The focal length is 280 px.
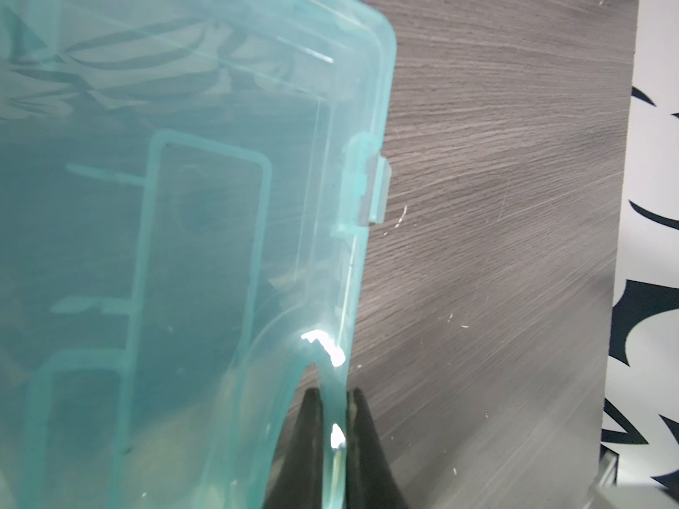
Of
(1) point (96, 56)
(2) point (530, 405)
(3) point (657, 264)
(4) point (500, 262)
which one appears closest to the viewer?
(1) point (96, 56)

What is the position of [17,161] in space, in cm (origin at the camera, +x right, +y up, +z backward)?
(-7.8, 2.1, -6.4)

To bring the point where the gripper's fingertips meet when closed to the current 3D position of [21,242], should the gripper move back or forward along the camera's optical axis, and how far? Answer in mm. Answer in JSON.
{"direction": "back", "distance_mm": 30}

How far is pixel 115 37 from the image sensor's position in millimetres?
70

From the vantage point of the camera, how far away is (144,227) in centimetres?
8.0

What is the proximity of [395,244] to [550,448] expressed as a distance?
31.5cm

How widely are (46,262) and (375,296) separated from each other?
0.117 metres

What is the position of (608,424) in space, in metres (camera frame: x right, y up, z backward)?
(0.407, -0.242, -0.460)

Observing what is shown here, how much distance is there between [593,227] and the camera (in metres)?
0.299

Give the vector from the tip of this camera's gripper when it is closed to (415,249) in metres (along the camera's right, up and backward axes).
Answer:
(0.044, 0.051, -0.054)

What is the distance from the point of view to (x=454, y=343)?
184mm

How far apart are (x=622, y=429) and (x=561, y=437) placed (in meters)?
0.226

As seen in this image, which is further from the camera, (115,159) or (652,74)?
(652,74)

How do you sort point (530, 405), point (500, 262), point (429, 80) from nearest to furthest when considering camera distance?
1. point (429, 80)
2. point (500, 262)
3. point (530, 405)

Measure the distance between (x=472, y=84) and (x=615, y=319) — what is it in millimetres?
447

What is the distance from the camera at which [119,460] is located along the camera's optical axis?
88mm

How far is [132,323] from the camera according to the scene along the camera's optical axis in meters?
0.083

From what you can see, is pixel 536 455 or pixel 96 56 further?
pixel 536 455

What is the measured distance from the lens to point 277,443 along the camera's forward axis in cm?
11.7

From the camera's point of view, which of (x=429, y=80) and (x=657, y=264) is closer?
(x=429, y=80)

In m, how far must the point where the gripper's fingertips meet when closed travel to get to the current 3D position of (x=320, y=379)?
0.030

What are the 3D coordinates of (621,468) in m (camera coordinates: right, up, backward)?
(0.424, -0.303, -0.459)

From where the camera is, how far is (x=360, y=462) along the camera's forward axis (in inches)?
2.54

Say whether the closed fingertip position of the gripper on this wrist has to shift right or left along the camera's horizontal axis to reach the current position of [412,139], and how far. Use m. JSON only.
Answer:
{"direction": "right", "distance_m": 0.039}

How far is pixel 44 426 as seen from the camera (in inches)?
3.00

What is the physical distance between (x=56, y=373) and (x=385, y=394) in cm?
13.4

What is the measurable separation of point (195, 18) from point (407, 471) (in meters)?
0.223
